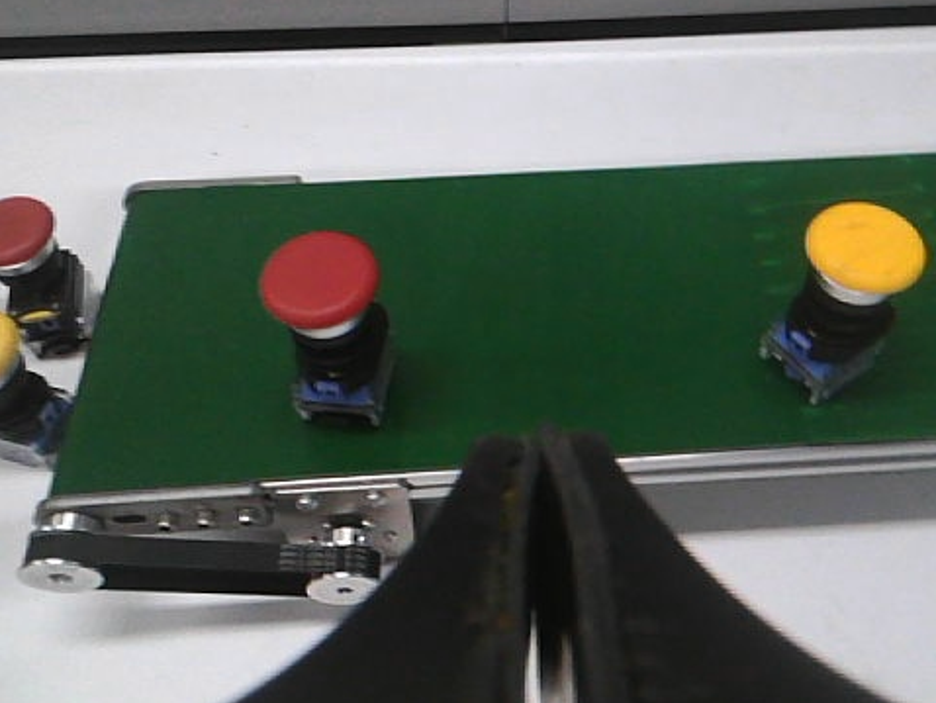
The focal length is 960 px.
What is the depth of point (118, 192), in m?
0.521
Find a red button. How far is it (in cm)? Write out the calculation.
Pixel: (320, 281)
Opposite edges: (261, 280), (378, 280)
Size in pixels = 378 - 261 = 117 px
True size ≈ 3.8 cm
Distance from the camera = focal length * true size / size in pixels = 960 * 3.8 / 117 = 31.2 cm
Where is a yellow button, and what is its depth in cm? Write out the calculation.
Pixel: (858, 243)
Opposite edges: (807, 228), (922, 266)
Size in pixels = sqrt((922 - 807)^2 + (266 - 228)^2) = 121 px
True size ≈ 3.8 cm
Distance from the camera = focal length * true size / size in pixels = 960 * 3.8 / 121 = 30.1 cm
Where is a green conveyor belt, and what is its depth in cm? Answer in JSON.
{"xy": [584, 300], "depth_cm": 39.3}
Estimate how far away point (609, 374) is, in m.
0.372
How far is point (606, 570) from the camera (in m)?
0.082
